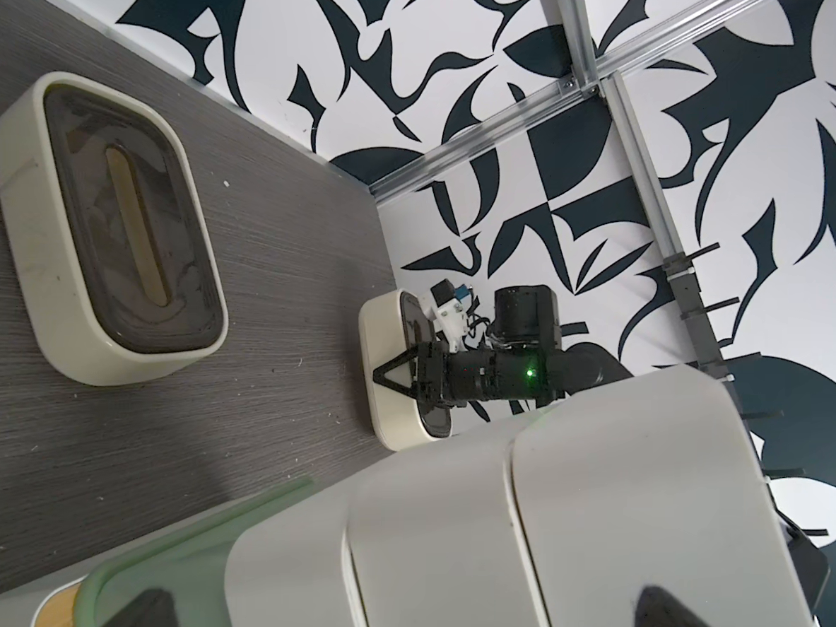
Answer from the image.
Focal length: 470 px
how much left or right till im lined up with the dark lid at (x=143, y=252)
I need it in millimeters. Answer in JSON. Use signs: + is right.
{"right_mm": -181}
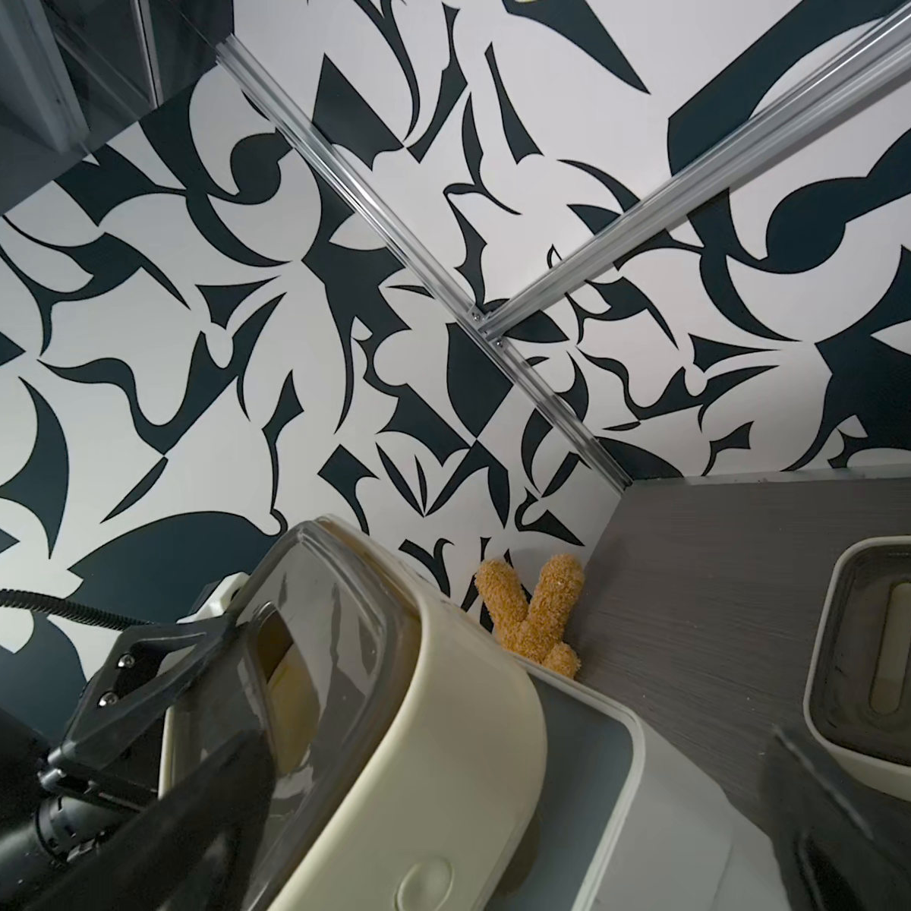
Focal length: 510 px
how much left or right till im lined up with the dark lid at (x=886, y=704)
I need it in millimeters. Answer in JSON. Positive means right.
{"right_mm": 290}
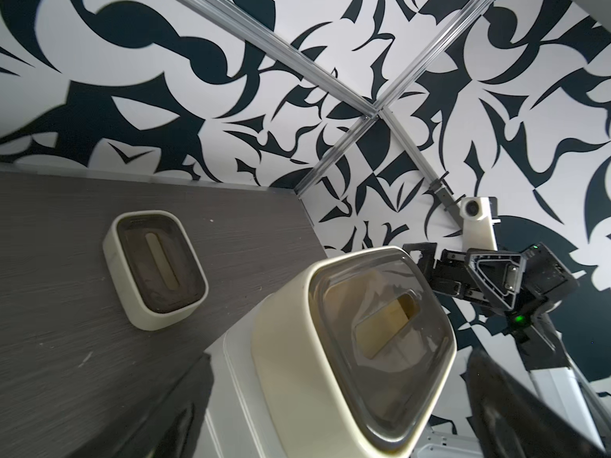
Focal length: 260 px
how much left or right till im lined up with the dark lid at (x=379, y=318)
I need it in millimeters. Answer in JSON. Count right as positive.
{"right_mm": 36}
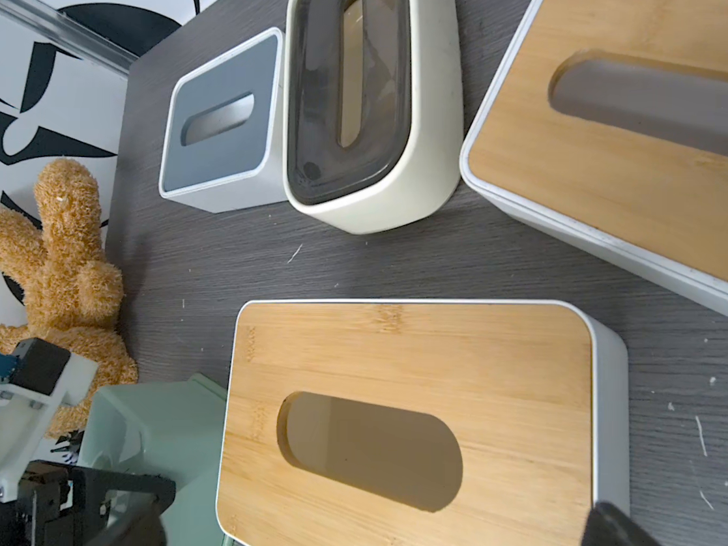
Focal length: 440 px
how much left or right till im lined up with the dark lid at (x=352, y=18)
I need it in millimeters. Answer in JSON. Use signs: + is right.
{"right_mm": -22}
